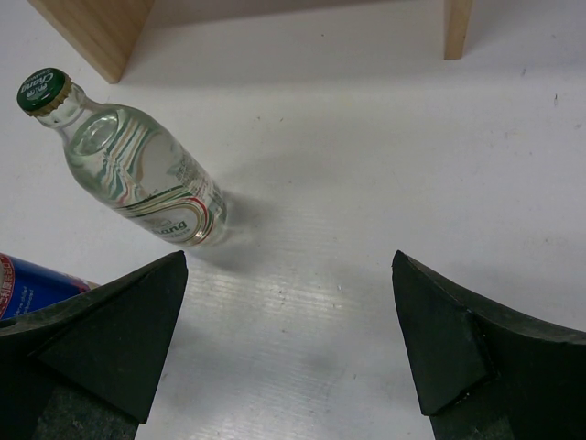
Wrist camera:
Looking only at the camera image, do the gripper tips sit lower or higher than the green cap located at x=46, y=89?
The gripper tips are lower in the camera image.

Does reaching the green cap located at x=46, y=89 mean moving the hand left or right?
The answer is left.

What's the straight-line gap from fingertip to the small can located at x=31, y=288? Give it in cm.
15.6 centimeters from the fingertips.

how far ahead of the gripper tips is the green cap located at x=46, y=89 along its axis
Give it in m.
About 0.079 meters.

